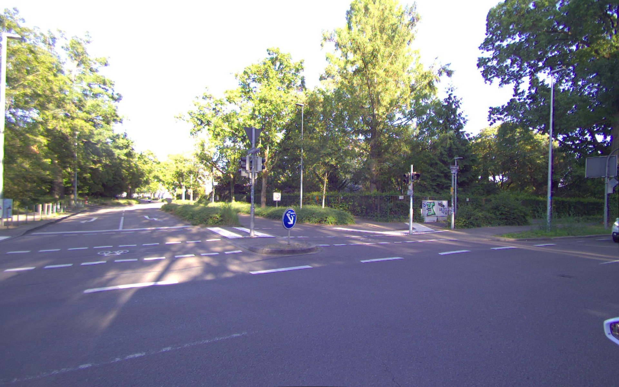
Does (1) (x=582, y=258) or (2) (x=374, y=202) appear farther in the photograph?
(2) (x=374, y=202)

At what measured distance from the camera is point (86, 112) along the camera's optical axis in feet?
136

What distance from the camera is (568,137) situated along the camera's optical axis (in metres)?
26.7

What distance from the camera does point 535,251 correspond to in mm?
10001

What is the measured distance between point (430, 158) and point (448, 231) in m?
13.0

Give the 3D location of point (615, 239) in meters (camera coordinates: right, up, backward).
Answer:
(13.49, -1.87, -14.08)

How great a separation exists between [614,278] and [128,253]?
11226mm

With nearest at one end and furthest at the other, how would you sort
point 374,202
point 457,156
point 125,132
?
point 374,202
point 457,156
point 125,132

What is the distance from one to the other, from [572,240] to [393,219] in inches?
390

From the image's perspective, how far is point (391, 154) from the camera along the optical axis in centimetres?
2892

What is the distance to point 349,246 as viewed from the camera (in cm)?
1038

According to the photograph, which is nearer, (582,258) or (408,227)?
(582,258)

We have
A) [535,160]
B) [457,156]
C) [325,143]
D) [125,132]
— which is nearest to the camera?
[325,143]

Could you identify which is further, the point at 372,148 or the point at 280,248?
the point at 372,148

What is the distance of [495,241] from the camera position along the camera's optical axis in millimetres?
12517

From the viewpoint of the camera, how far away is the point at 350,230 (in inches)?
633

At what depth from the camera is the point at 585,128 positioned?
25047mm

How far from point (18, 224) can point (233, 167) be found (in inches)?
1038

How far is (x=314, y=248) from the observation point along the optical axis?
385 inches

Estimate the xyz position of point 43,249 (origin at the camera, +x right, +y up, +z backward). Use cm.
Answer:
(-779, -148, -922)

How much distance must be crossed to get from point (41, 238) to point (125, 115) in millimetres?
41825

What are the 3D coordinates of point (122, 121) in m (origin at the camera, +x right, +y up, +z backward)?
(-28.88, 10.96, -48.42)

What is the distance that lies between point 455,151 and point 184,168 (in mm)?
54874
